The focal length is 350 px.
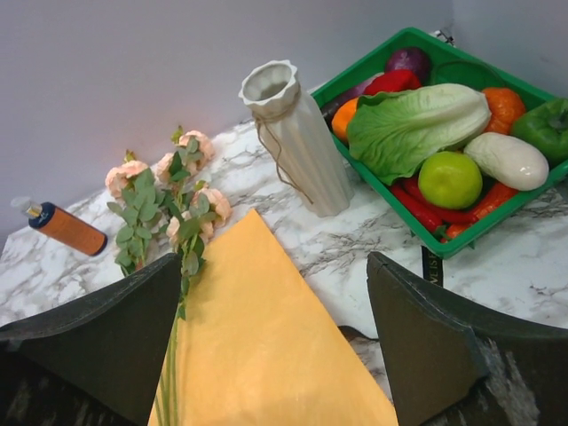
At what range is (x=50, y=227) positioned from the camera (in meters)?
0.630

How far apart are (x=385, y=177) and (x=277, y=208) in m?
0.194

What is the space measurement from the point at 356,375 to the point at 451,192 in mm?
249

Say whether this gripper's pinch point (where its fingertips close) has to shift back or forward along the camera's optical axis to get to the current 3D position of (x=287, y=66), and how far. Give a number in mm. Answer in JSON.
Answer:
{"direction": "forward", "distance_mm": 234}

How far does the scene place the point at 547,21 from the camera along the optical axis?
42.8 centimetres

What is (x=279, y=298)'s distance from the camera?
1.685 ft

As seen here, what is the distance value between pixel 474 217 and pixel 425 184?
7.1 cm

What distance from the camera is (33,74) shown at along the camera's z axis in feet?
1.975

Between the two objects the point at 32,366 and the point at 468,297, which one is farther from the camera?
the point at 468,297

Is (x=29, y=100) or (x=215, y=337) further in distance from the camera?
(x=29, y=100)

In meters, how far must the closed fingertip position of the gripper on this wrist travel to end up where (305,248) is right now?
0.393

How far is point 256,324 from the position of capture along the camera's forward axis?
507 millimetres

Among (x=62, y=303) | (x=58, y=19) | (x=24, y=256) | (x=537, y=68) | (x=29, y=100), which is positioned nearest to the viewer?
(x=537, y=68)

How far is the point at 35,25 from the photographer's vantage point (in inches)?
21.37

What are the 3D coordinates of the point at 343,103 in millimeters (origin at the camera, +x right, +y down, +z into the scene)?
(98, -190, 594)

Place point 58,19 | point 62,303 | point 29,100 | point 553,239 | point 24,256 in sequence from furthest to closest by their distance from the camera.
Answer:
point 24,256 → point 62,303 → point 29,100 → point 58,19 → point 553,239

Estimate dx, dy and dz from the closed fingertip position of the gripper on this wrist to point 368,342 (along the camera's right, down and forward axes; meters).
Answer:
(0.109, 0.140, 0.286)

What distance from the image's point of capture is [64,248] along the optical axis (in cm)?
77.9

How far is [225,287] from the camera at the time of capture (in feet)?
1.835

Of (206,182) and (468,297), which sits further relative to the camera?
(206,182)

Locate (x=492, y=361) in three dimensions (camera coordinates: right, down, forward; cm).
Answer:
(3.4, 2.4, 5.7)

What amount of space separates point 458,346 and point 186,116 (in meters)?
0.742

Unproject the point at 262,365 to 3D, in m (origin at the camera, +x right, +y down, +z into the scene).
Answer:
(-0.033, 0.205, 0.473)

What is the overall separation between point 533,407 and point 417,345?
3.8 centimetres

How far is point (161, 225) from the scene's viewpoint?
0.659 m

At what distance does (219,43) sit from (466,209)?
19.50 inches

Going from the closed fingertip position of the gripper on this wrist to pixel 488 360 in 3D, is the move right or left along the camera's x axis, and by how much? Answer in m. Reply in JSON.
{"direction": "right", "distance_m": 0.040}
